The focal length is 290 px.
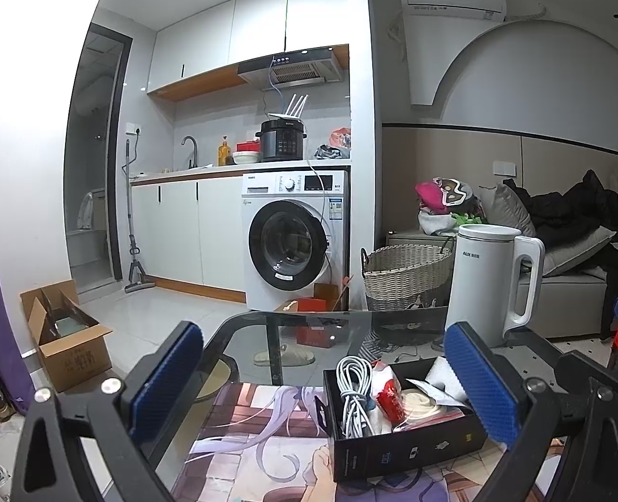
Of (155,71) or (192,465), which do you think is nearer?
(192,465)

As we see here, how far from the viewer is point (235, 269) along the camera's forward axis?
6.027 ft

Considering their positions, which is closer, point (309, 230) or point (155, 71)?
point (309, 230)

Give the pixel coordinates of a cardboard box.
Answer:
(67,336)

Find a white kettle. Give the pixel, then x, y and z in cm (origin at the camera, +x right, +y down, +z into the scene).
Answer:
[495,284], at (33.1, 6.4, 43.8)

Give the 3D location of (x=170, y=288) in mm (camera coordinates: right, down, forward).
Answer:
(-1095, 301, 2089)

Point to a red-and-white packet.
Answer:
(385,389)

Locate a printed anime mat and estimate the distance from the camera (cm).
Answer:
(250,468), 24.3 cm

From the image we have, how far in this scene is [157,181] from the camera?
194.5cm

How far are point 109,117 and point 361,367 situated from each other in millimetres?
2555

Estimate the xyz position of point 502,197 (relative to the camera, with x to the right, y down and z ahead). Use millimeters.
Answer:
(929, -252, 1149)

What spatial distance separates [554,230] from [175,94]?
9.801 feet

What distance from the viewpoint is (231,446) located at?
0.900ft

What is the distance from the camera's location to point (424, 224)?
158.5cm

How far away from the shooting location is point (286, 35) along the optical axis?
1.549 meters

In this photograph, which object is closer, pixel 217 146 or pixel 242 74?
pixel 242 74

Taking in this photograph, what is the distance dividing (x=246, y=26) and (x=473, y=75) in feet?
5.586

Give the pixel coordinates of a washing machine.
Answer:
(296, 236)

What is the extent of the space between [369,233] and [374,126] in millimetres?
568

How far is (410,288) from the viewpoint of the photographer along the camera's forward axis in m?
1.192

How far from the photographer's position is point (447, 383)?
28.4 cm

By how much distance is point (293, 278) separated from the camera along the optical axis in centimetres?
151.5

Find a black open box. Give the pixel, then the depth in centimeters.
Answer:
(402, 449), 21.9 centimeters
